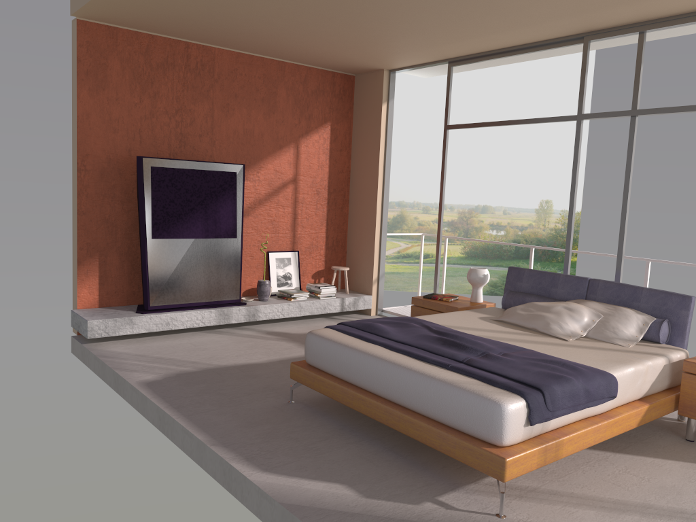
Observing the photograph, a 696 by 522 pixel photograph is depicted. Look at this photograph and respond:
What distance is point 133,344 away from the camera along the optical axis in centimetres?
597

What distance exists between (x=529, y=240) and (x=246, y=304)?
19.8 metres

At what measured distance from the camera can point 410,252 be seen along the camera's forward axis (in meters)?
24.8

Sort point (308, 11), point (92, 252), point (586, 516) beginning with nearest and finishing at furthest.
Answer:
1. point (586, 516)
2. point (308, 11)
3. point (92, 252)

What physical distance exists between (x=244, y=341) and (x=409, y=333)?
2474mm

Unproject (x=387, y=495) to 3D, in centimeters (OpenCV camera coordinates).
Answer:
(21, 124, 320)

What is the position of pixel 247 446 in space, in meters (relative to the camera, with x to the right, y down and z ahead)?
(-0.62, 1.15, 3.72)

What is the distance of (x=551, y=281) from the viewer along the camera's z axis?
544cm

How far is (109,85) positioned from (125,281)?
202 centimetres

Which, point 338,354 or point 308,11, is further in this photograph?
point 308,11

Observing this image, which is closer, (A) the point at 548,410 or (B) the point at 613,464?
(A) the point at 548,410

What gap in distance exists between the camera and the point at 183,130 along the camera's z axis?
666 cm

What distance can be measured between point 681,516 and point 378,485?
158cm

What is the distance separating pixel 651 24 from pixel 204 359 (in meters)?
4.88

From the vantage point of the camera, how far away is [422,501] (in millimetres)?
3149

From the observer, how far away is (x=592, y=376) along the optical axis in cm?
356

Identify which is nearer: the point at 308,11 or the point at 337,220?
the point at 308,11

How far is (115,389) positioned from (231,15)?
349 cm

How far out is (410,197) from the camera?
24.6 m

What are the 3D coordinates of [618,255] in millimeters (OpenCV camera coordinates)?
(2437, -46, 5423)

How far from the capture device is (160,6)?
17.6ft

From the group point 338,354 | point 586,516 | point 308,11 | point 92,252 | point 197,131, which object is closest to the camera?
point 586,516

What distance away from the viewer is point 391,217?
24671 millimetres
